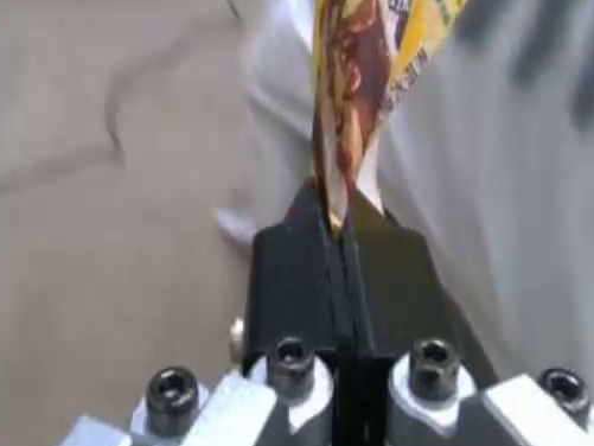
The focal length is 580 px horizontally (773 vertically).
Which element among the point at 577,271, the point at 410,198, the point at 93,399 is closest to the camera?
the point at 577,271

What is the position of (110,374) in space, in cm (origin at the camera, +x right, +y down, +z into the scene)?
(-23.3, 14.2, 71.7)

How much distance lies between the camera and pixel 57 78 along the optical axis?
127.9 centimetres

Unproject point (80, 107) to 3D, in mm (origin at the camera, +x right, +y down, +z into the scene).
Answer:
(-455, -182, 1197)

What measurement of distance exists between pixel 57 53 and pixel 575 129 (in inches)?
51.16

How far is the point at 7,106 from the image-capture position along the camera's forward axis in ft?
3.80

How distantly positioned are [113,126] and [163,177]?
181mm

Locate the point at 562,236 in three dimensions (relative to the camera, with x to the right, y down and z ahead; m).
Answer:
(0.155, 0.006, 0.342)

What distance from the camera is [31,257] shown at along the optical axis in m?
0.85

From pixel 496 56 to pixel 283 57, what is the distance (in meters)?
0.36

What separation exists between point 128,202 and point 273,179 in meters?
0.28

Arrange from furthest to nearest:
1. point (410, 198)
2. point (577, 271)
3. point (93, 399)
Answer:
point (93, 399) > point (410, 198) > point (577, 271)

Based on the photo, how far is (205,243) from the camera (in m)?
0.94

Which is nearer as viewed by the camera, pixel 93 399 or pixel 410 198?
pixel 410 198

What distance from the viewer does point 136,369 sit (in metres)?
0.73

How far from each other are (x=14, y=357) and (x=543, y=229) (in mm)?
629

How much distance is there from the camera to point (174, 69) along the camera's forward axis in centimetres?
140.9

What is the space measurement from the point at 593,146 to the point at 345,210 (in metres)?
0.24

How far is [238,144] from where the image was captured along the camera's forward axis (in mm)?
1197

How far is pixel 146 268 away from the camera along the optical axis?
2.869 feet

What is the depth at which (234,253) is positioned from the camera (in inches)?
36.68
